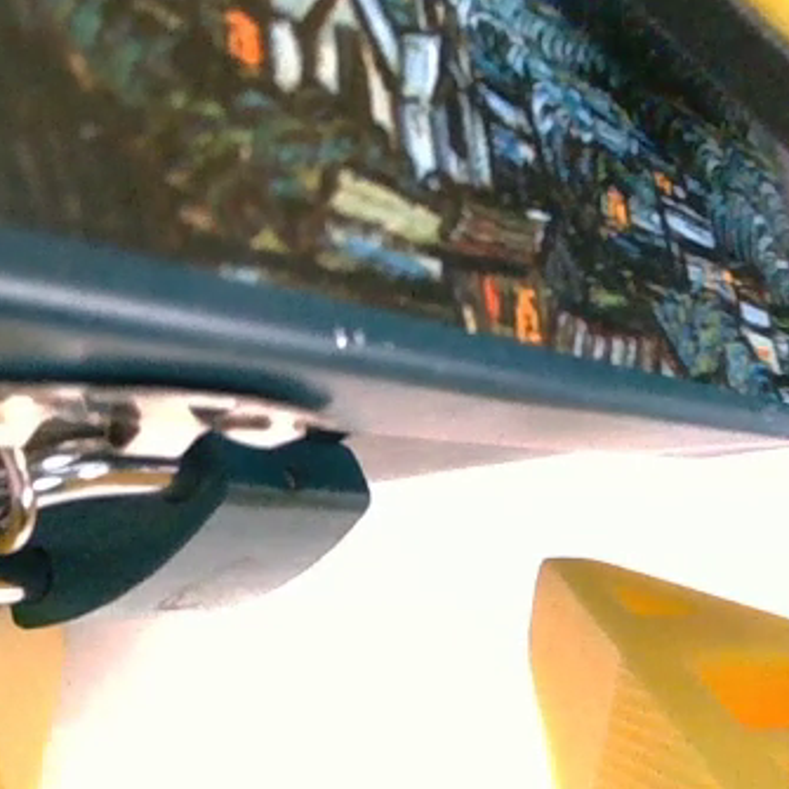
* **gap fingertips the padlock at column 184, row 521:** 0.037 m.
